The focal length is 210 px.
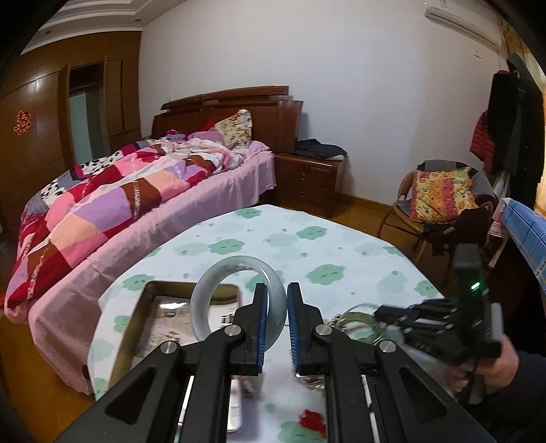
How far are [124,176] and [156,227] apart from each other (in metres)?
0.45

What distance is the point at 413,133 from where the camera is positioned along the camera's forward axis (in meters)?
1.37

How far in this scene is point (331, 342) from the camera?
71 millimetres

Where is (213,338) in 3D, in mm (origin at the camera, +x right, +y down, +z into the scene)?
(-24, 41, 73)

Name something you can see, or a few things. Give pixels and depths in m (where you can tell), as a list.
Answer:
- pale grey-green jade bangle [204,296]
- open tin box [149,306]: 0.277 m
- cushion [440,194]: 0.864 m
- patchwork quilt [119,197]: 0.730 m

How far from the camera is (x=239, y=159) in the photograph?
1400 millimetres

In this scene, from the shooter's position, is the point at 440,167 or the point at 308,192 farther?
the point at 308,192

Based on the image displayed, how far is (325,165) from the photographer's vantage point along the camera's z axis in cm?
149.7

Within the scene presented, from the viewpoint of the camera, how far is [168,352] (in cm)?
6.2

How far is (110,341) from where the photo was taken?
21.0cm

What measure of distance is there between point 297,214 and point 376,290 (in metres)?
0.27

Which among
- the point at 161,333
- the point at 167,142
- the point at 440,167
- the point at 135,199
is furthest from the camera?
the point at 167,142

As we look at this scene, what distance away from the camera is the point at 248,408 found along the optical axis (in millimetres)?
177

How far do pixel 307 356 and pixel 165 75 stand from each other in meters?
3.36

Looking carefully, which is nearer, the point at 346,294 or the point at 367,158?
the point at 346,294

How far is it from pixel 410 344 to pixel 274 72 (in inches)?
86.30

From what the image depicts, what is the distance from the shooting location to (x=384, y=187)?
1748 millimetres

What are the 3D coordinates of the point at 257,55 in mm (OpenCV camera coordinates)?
(-182, -1799, 1516)
